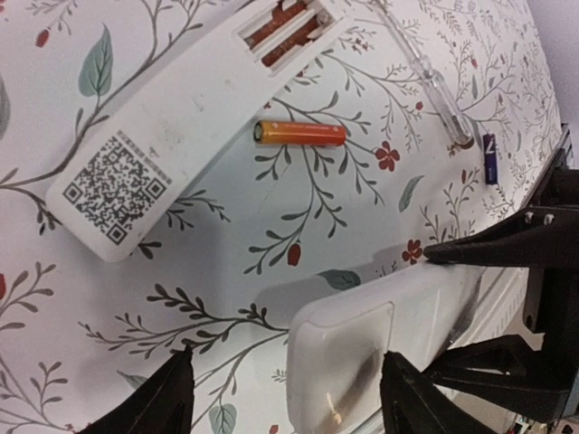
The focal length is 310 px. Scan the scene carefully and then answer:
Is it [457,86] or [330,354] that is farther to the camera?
[457,86]

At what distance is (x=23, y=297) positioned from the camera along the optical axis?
0.290ft

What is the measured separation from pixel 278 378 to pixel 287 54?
0.507 ft

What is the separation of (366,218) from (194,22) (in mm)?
129

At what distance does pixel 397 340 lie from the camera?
0.10 metres

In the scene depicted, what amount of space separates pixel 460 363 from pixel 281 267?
0.11 metres

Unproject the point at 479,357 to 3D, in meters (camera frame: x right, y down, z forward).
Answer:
(0.105, 0.079, 0.133)

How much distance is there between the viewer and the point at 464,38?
0.681 feet

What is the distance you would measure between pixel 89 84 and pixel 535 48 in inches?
21.21

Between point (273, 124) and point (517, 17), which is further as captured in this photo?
point (517, 17)

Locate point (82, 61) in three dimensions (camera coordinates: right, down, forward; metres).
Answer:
(-0.081, -0.060, 0.093)

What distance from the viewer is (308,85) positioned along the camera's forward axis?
140 mm

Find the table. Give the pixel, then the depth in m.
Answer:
(226, 244), 0.128 m

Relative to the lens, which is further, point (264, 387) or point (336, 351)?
point (264, 387)

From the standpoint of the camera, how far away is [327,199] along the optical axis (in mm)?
150

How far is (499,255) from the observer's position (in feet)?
0.35

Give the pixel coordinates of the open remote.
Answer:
(181, 117)

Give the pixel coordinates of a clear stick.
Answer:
(425, 77)

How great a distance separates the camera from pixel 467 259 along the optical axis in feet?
0.37

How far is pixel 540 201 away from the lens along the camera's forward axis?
29.3 cm
